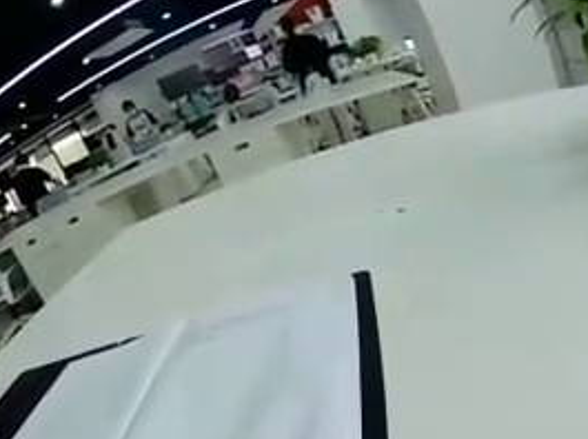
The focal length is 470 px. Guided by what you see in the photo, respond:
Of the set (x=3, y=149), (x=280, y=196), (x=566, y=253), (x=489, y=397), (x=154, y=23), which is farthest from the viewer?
(x=154, y=23)

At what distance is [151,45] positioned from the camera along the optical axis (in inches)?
241.07

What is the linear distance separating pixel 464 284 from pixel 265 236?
36.9 centimetres

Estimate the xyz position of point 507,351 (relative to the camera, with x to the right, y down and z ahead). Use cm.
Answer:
(14.9, 7.7, 28.9)

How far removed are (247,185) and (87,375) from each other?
710 mm

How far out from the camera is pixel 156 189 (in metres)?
3.504

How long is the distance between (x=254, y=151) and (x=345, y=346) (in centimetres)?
224.4

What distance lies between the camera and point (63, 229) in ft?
8.526

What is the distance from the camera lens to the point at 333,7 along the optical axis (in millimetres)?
6450

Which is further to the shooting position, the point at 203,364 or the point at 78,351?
the point at 78,351

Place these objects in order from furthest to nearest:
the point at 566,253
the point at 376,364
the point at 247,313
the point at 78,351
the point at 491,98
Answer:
1. the point at 491,98
2. the point at 78,351
3. the point at 247,313
4. the point at 566,253
5. the point at 376,364

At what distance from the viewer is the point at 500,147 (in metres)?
0.723

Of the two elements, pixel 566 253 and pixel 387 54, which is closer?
pixel 566 253

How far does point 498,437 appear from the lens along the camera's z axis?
22.5 centimetres

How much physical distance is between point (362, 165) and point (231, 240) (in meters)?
0.309

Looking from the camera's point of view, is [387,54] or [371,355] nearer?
[371,355]

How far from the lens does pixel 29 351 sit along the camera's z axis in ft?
2.042

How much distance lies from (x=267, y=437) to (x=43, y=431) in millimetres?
267

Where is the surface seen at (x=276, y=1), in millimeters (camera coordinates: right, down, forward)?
(-65, -3253, 6430)

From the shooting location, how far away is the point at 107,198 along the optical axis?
9.132ft

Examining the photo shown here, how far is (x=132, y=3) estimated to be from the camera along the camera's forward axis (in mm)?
4798

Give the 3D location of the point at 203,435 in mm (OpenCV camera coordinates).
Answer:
(-59, 146, 289)

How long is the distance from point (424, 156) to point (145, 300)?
52.9cm
